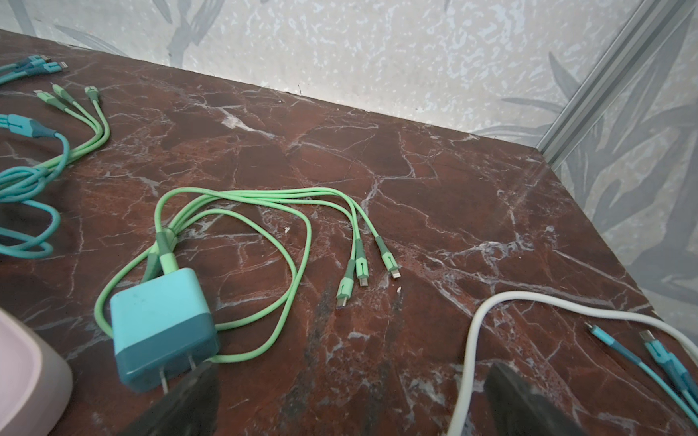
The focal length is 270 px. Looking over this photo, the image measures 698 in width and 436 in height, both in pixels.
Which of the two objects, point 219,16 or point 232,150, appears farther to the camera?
point 219,16

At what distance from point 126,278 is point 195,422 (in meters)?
0.141

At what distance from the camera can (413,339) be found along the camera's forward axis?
18.6cm

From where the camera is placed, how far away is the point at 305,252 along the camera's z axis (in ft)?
0.665

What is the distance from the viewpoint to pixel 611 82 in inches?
14.69

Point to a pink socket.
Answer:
[13, 381]

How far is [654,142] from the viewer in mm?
326

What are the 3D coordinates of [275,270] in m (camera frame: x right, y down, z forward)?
(-0.055, 0.036, 0.201)

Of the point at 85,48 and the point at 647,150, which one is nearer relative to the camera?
the point at 647,150

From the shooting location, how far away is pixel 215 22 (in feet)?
1.236

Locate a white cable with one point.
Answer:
(473, 352)

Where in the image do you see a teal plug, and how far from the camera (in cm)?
(162,327), 13.4 cm

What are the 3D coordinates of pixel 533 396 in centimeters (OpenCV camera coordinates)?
(5.0, 4.6, 7.3)

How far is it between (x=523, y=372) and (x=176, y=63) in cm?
54.6

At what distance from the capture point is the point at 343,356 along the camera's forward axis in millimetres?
170

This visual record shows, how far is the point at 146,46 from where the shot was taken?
0.398 metres

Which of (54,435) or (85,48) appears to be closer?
(54,435)

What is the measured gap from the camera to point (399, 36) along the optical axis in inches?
14.82

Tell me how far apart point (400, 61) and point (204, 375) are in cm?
42.3

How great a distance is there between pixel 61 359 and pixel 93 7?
46.1 centimetres
